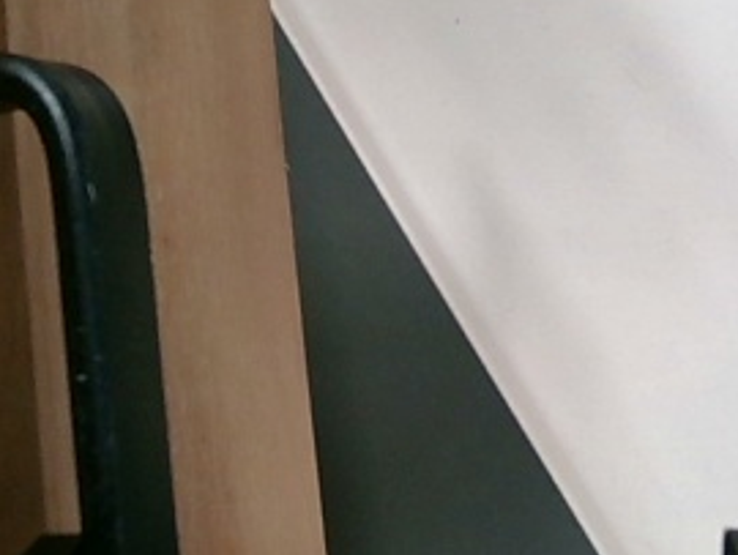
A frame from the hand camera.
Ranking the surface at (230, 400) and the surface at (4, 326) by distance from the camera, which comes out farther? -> I think the surface at (230, 400).
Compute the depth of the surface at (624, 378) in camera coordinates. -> Looks like 38 centimetres.
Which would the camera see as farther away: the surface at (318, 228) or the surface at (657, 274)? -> The farther one is the surface at (318, 228).
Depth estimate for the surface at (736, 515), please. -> Around 37 centimetres.
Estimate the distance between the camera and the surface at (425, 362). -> About 42 centimetres from the camera.
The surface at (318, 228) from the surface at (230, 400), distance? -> That's roughly 22 centimetres.
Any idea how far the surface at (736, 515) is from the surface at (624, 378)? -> It's about 6 centimetres.
